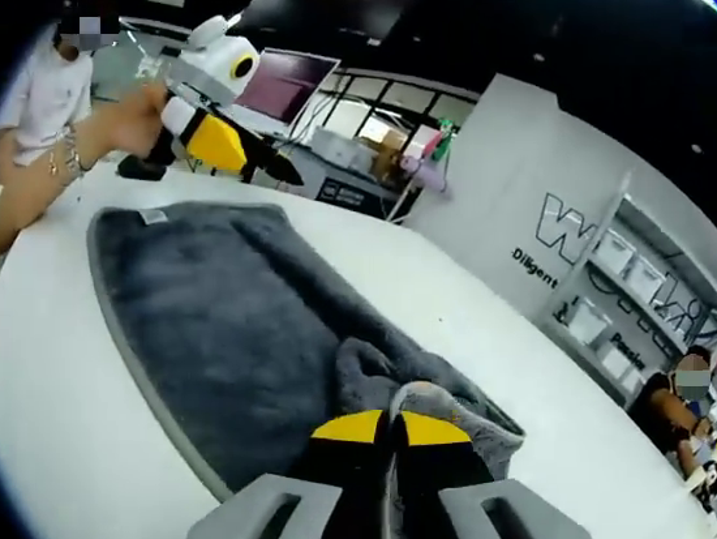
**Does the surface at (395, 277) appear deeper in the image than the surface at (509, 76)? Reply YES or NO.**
NO

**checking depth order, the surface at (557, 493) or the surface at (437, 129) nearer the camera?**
surface at (557, 493)

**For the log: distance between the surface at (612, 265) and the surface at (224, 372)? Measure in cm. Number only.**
218.4

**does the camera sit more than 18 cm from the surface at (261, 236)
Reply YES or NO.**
YES

